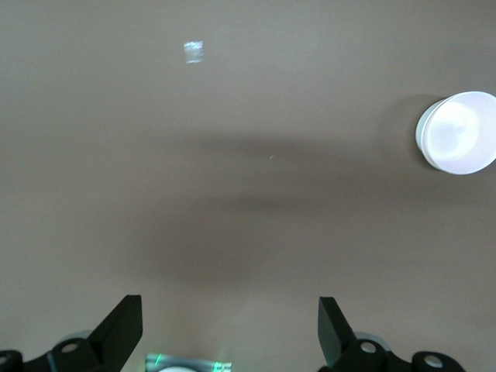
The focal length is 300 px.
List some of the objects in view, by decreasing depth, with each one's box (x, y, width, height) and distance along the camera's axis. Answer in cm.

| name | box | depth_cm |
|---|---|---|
| white plastic cup | [415, 91, 81, 83] | 47.5 |
| clear tape piece | [184, 41, 20, 23] | 46.8 |

